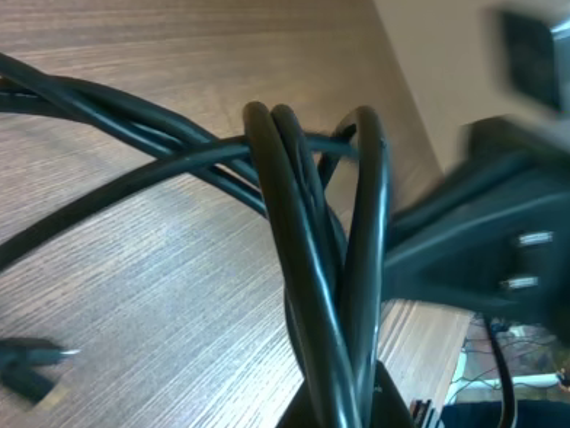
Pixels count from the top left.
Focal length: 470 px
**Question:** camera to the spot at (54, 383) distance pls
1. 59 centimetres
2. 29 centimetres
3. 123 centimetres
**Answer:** 2

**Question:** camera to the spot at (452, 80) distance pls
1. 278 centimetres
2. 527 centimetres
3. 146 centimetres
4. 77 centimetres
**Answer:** 4

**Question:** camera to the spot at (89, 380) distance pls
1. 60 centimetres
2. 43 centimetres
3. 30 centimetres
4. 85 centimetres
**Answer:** 3

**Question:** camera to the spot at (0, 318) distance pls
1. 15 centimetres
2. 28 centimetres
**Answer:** 2

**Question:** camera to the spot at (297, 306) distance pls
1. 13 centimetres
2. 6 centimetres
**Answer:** 2

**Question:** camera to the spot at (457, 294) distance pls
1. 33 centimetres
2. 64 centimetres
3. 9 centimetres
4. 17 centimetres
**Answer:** 4

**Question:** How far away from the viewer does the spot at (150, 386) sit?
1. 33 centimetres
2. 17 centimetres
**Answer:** 1

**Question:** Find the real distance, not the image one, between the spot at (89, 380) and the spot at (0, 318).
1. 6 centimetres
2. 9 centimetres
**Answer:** 1

